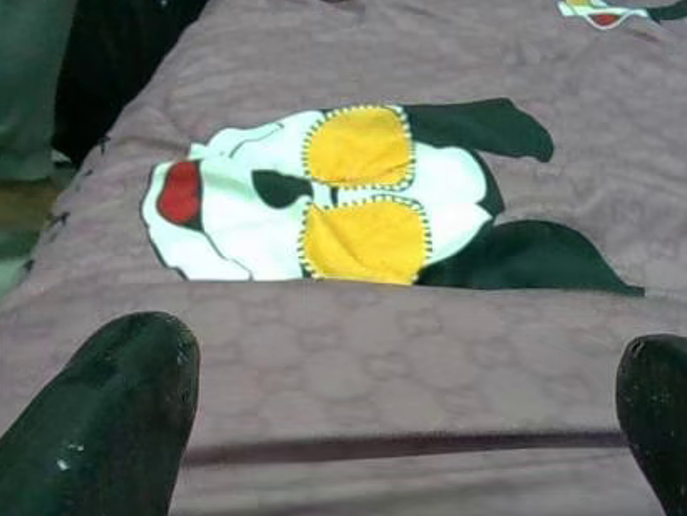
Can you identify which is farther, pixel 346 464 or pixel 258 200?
pixel 258 200

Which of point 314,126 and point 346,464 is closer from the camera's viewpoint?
point 346,464

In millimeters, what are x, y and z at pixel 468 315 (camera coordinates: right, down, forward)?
(47, 22, 257)

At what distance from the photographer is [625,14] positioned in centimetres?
63.0

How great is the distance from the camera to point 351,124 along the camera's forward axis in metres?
0.416

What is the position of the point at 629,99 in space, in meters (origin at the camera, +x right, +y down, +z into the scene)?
(0.200, -0.110, 0.478)

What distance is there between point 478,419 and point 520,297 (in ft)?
0.211

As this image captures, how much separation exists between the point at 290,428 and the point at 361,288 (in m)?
0.072

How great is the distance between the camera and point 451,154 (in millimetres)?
393

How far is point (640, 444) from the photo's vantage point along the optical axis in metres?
0.094

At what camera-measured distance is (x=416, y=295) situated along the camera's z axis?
26.3 cm

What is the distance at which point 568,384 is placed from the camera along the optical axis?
0.232 m

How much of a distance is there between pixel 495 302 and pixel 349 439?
85 millimetres

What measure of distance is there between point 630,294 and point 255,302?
16.2 cm

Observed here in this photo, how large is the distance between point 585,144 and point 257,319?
259 mm

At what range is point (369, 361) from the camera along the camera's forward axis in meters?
0.241

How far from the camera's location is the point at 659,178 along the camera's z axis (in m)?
0.388

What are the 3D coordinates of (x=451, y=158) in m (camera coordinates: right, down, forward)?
(0.061, -0.056, 0.391)

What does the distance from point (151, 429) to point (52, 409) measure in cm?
1.5

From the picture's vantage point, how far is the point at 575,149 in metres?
0.414

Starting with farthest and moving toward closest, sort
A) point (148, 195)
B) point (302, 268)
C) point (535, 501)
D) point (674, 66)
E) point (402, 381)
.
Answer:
point (674, 66) > point (148, 195) > point (302, 268) > point (402, 381) > point (535, 501)

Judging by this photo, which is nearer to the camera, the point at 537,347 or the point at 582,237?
the point at 537,347

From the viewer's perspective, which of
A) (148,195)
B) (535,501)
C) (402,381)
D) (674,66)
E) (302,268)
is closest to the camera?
(535,501)
